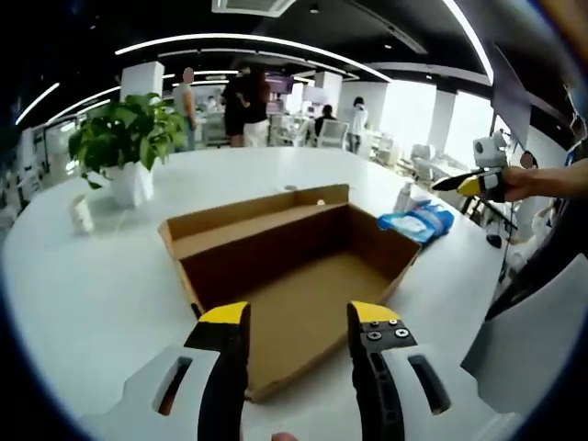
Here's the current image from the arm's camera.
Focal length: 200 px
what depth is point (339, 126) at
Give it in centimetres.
284.1 centimetres
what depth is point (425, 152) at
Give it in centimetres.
340.2 centimetres
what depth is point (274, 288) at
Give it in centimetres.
26.7 centimetres
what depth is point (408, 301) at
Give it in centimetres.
26.9 centimetres
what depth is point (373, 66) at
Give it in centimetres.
390.9 centimetres
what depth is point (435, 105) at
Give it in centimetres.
344.4 centimetres
